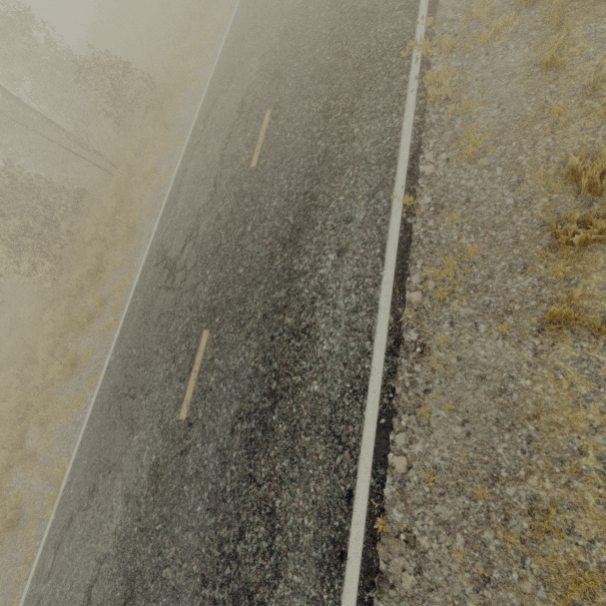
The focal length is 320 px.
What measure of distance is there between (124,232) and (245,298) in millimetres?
6428

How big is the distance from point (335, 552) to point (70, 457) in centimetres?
741

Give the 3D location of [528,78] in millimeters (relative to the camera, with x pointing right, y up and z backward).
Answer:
(3577, 3559, -5172)

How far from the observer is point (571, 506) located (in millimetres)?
3222

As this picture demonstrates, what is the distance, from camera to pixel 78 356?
9.60 m

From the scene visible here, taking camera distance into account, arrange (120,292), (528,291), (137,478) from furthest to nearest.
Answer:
(120,292), (137,478), (528,291)

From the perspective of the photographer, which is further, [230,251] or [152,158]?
[152,158]

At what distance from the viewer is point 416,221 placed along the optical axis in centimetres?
525

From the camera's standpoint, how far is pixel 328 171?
645 centimetres

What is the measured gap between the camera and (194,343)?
664cm

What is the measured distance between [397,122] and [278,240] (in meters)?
3.11

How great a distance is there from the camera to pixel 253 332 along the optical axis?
592cm

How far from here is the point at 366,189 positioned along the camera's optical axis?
5.83m

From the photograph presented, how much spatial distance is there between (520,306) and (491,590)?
3.18m

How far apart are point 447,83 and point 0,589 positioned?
14.7 metres

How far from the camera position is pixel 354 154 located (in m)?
6.27

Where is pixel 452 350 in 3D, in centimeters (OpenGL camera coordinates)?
(202, -64, -432)

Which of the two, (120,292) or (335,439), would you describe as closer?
(335,439)

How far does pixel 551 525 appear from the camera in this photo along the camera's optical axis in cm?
325

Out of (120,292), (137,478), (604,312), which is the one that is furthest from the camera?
(120,292)

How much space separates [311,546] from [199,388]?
3.26 meters

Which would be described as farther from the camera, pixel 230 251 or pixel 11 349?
pixel 11 349
